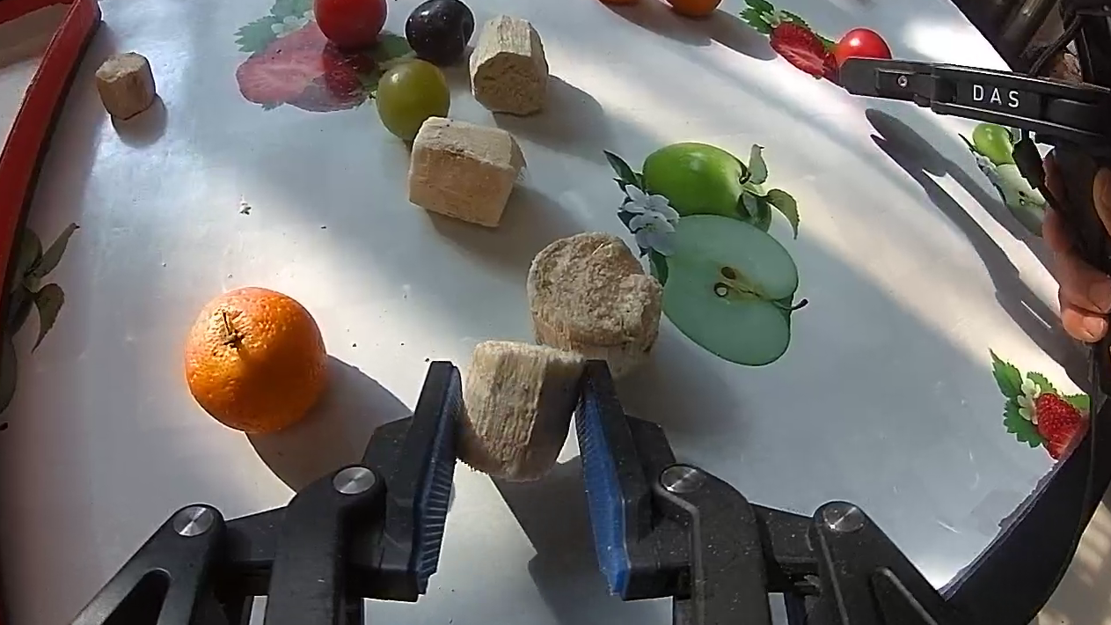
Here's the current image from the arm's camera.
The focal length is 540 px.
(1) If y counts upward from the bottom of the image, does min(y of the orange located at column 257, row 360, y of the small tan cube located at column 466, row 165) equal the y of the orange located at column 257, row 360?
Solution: yes
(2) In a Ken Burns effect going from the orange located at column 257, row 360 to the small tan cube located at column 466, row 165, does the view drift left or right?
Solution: right
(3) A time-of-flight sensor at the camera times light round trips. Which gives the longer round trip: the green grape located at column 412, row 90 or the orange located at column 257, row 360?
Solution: the green grape
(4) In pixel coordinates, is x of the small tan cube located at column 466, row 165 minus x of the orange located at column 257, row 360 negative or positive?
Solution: positive
